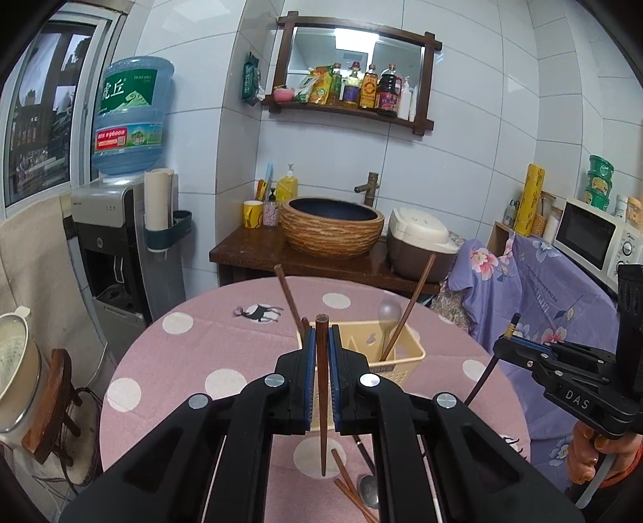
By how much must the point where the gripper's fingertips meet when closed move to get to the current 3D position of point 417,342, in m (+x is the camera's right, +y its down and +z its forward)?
(0.115, 0.053, 0.143)

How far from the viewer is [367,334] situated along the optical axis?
0.31 metres

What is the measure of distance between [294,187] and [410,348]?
3.072 feet

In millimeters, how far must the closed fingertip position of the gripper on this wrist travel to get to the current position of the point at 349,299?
503

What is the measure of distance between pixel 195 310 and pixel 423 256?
636 millimetres

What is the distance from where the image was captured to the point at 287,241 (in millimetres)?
928

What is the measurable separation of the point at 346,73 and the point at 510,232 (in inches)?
41.94

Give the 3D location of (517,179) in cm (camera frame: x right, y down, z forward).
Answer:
(107.7, -49.8, 97.2)

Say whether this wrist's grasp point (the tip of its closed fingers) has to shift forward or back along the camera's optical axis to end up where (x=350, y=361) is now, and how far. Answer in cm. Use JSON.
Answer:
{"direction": "back", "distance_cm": 3.9}

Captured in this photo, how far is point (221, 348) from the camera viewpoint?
0.41 m

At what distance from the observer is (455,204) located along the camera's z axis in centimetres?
108.7

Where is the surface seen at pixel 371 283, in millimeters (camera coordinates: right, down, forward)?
(156, 41, 772)

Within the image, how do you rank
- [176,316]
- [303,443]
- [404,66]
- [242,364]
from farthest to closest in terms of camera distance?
[404,66], [176,316], [242,364], [303,443]

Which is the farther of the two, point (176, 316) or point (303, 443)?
point (176, 316)

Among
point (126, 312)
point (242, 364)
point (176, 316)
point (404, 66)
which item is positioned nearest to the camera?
point (242, 364)

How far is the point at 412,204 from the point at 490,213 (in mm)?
475

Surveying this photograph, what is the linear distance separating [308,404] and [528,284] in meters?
1.14

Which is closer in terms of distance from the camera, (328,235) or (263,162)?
(328,235)

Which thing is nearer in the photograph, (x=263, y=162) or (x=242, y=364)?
(x=242, y=364)

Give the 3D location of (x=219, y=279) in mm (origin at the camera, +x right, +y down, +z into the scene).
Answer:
(-395, 37, 894)

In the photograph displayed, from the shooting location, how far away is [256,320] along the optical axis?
0.51 metres

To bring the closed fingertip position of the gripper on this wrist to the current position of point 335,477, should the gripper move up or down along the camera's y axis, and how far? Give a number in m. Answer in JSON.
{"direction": "down", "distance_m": 0.232}

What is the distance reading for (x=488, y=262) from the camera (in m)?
0.73

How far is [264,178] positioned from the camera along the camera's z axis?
110.1cm

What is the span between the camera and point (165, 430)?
4.8 centimetres

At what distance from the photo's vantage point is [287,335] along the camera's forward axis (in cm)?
47.8

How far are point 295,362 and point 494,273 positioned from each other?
0.88 metres
